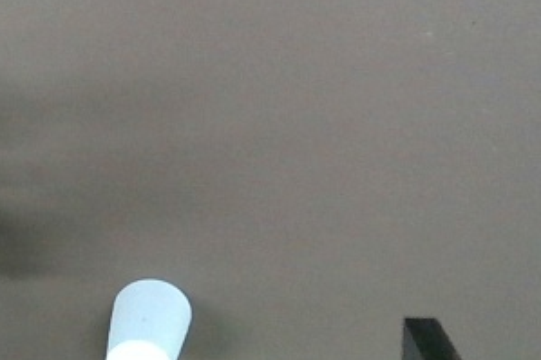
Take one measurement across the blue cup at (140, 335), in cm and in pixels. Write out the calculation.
Physical size ≈ 6.9 cm
Endpoints: (109, 328), (184, 347)
Size in the image = √((184 − 109)² + (347 − 328)²) = 77 px
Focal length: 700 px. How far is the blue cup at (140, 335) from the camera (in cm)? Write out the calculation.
Distance = focal length × physical size / size in the image = 700 × 6.9 / 77 = 62.7 cm
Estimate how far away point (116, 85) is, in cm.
61.0
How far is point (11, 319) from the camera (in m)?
0.689
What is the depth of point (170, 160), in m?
0.631
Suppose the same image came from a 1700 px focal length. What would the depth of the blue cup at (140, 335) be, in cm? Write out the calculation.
Distance = focal length × physical size / size in the image = 1700 × 6.9 / 77 = 152.3 cm
